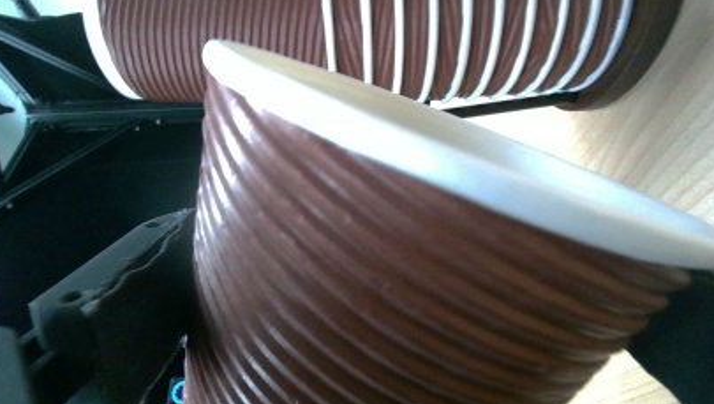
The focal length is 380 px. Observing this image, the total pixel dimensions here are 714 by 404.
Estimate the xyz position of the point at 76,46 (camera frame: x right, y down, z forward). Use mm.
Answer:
(-845, -468, 1152)

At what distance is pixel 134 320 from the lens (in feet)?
0.207

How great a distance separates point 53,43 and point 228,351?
1464mm

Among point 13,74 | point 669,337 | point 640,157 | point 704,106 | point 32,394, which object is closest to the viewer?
point 32,394

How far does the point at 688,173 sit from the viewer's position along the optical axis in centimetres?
15.2

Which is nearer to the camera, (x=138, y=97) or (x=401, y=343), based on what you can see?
(x=401, y=343)

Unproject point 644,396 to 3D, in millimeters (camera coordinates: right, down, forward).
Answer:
(140, 94, 184)

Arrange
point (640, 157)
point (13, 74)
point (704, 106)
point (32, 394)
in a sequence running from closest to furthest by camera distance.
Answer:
point (32, 394)
point (704, 106)
point (640, 157)
point (13, 74)

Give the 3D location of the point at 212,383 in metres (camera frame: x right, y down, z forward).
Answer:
(-0.026, 0.033, 0.070)

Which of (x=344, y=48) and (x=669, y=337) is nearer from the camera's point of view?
(x=669, y=337)

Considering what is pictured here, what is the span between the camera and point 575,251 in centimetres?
4.7

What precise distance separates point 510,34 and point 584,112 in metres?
0.085

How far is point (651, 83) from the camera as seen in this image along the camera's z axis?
169 millimetres

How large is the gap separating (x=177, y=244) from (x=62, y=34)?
4.629 ft

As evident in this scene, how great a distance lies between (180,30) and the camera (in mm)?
169

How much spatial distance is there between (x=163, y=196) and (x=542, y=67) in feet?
4.547

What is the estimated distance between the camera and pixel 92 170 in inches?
52.84

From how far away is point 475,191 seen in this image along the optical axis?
0.045 m

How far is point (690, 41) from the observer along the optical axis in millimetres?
149

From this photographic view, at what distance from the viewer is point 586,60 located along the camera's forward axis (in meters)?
0.176

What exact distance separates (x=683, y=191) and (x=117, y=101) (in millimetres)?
1576

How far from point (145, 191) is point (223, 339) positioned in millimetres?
1459

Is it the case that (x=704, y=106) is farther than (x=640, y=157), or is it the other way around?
(x=640, y=157)
